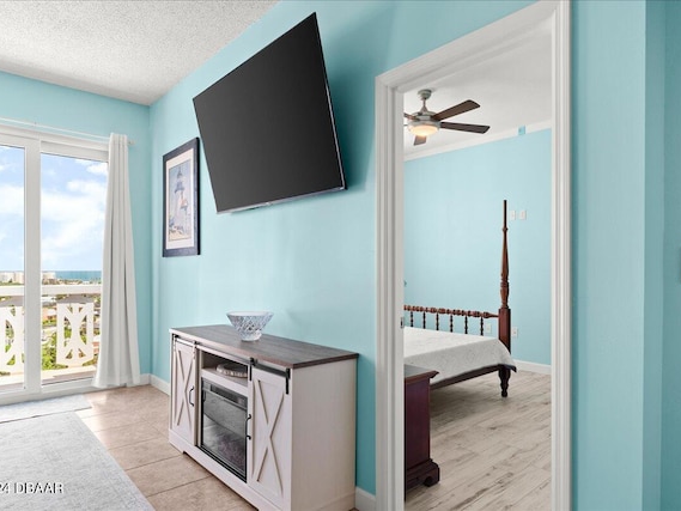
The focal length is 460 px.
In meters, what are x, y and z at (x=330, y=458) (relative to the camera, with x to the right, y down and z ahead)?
(-0.04, 0.92, 2.07)

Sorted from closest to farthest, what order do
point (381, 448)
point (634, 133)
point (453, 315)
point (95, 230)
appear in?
point (634, 133) < point (381, 448) < point (95, 230) < point (453, 315)

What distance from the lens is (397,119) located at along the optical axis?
210 cm

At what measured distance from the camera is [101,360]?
4.12m

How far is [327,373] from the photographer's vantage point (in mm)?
2076

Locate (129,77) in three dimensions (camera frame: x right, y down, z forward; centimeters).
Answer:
(-175, -148, 385)

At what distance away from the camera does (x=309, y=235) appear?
8.32 feet

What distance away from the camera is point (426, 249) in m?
5.93

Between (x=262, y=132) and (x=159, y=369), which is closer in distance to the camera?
(x=262, y=132)

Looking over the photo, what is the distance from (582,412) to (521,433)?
1827 millimetres

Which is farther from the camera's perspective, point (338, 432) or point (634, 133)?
point (338, 432)

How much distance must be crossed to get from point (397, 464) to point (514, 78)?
300 centimetres

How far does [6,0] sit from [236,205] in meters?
1.75

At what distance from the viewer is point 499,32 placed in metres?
1.61

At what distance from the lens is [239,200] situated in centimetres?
300

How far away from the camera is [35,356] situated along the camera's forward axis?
393cm

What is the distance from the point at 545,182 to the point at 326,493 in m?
3.84

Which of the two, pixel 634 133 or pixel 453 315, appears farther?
pixel 453 315

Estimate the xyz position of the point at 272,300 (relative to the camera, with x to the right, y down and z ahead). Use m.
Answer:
(-0.42, 0.28, 2.85)

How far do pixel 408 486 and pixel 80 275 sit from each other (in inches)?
136

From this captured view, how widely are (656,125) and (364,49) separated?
1.33 meters

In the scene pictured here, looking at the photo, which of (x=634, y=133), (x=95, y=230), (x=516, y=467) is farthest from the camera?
(x=95, y=230)

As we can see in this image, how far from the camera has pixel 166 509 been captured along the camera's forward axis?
215cm
